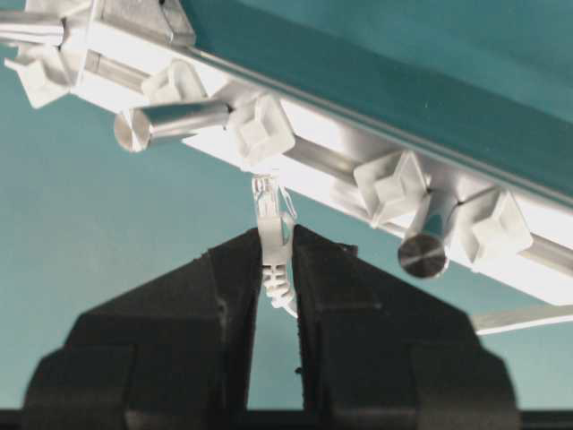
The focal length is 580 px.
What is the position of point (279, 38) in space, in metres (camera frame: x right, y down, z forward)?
(-0.001, -0.069, 0.220)

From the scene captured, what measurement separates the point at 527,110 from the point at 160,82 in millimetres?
126

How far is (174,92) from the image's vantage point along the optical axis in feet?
0.65

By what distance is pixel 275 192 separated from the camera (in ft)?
0.53

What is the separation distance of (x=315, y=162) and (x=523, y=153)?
0.236 feet

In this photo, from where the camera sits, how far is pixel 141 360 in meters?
0.07

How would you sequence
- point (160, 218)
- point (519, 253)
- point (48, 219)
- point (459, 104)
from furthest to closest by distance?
point (48, 219) → point (160, 218) → point (459, 104) → point (519, 253)

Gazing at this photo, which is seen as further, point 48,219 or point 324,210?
point 48,219

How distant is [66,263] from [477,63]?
20.3 cm

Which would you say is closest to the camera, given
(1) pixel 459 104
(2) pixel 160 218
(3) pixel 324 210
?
(1) pixel 459 104

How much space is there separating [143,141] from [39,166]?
0.14 meters

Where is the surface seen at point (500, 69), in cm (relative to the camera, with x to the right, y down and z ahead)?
(7.4, -5.2, 19.7)

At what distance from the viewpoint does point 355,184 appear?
19.2cm

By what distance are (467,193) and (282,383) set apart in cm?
12.2

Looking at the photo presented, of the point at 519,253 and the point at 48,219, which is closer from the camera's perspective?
the point at 519,253

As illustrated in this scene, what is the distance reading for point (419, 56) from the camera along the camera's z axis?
0.673 ft

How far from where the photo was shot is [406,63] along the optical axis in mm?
207

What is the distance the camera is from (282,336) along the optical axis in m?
0.25

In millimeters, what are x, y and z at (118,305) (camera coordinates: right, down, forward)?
(-25, 13, 89)

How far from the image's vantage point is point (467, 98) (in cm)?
20.3

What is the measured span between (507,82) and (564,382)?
111 millimetres

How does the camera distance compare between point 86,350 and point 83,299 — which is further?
point 83,299

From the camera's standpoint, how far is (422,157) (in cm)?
18.3
